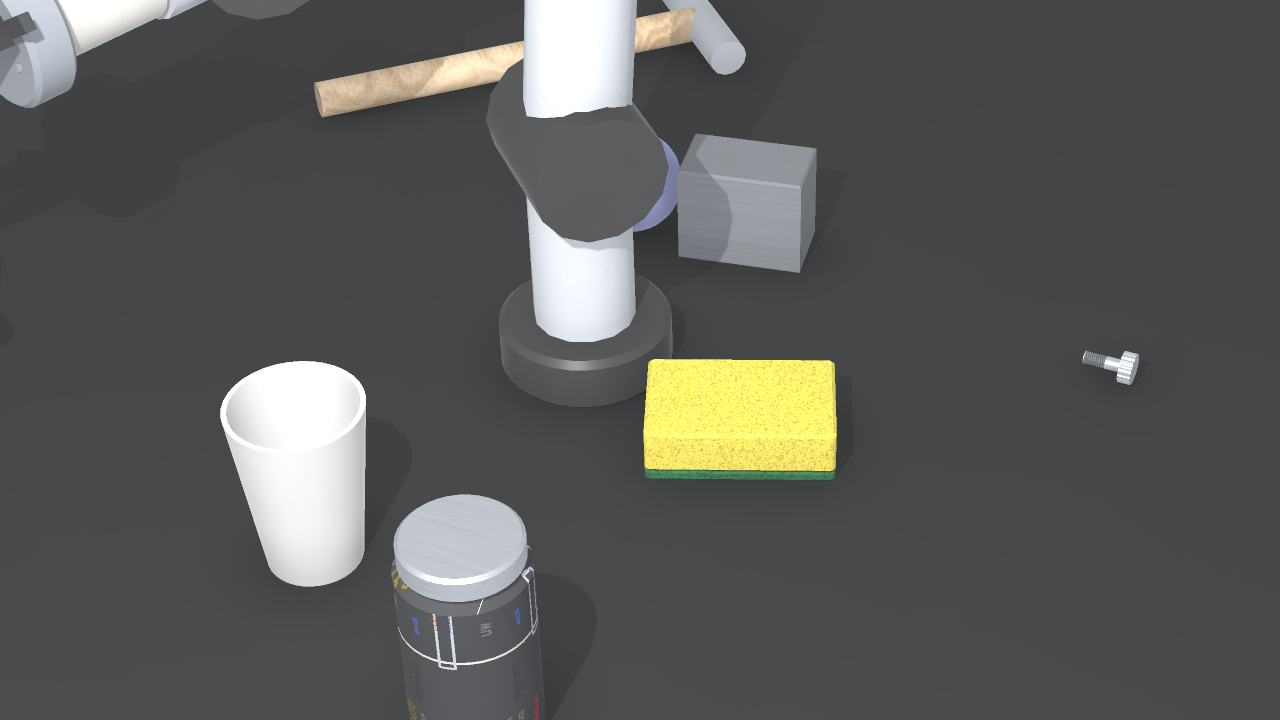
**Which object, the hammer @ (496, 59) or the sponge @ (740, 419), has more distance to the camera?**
The hammer.

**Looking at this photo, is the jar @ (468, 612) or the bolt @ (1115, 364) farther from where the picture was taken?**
The bolt.

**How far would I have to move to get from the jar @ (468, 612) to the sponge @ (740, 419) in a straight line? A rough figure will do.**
28 centimetres.

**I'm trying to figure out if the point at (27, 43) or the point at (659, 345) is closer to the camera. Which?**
The point at (27, 43).

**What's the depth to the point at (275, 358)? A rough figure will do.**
144 centimetres.

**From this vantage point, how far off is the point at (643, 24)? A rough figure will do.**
170 centimetres.

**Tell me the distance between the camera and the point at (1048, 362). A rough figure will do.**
142 centimetres.

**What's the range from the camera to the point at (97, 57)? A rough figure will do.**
173 centimetres.

